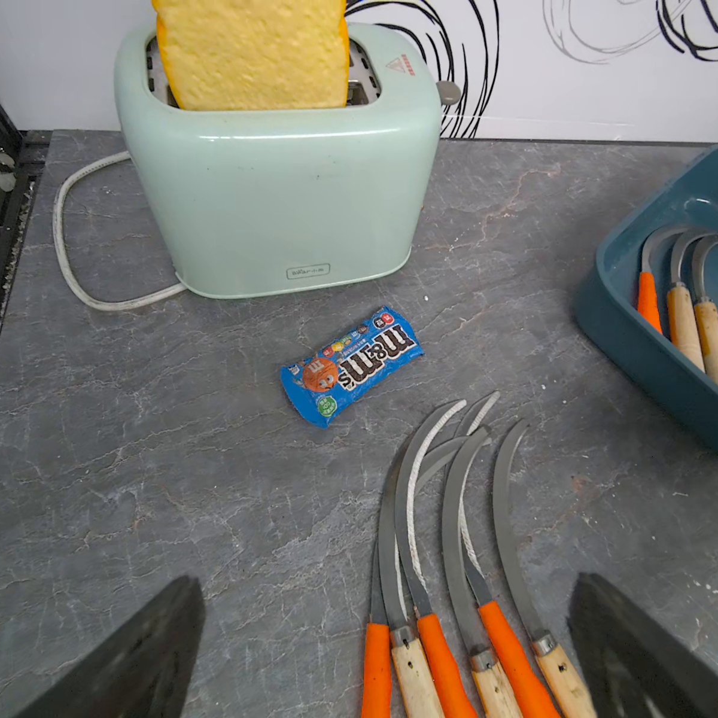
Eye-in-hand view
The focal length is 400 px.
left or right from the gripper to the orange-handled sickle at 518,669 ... Right.
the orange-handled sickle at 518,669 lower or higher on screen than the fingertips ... Lower.
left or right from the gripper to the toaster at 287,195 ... Left.
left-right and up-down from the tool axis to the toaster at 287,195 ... 6.9 cm left / 5.8 cm up.
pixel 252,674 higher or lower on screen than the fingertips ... Lower.
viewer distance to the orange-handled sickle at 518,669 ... 27.4 cm.
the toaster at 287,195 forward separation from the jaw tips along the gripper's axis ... 24.1 cm.
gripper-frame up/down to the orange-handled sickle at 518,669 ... 21.0 cm down.
